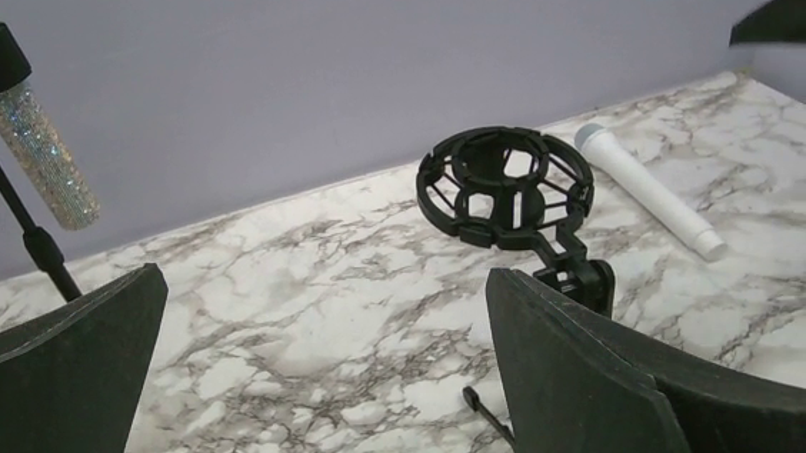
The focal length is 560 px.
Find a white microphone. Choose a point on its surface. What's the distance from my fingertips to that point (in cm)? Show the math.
Where the fingertips would meet: at (328, 284), depth ~ 14.9 cm
White microphone: at (595, 139), depth ~ 69.9 cm
Forward = object depth - fingertip depth = 69.9 - 14.9 = 55.0 cm
Right of the fingertips ~ 31.1 cm
Down from the fingertips ~ -11.3 cm
Straight-line distance = sqrt(forward**2 + right**2 + down**2) = sqrt(55.0**2 + 31.1**2 + (-11.3)**2) = 64.2 cm
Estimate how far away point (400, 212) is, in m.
0.704
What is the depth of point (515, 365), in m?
0.126
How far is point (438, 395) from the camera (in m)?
0.503
